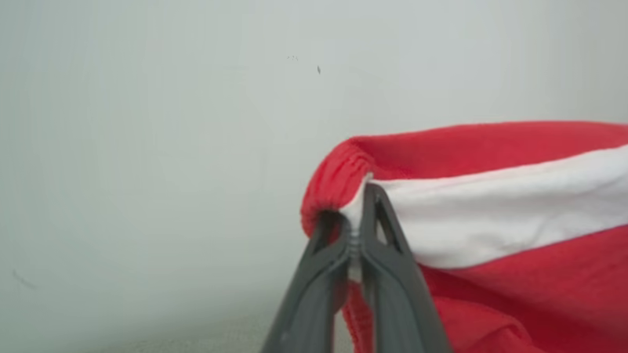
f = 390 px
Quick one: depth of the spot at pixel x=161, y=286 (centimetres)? It's 53.1cm away.
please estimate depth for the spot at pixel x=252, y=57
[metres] 0.464m.
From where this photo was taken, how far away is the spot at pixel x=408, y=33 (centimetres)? Roughly 49.4cm.
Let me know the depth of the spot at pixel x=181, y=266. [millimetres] The camera is 528mm from the spot at pixel x=181, y=266.
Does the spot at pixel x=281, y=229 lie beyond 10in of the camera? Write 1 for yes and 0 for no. 1
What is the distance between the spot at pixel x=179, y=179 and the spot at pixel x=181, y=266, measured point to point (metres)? Roughly 0.123m.
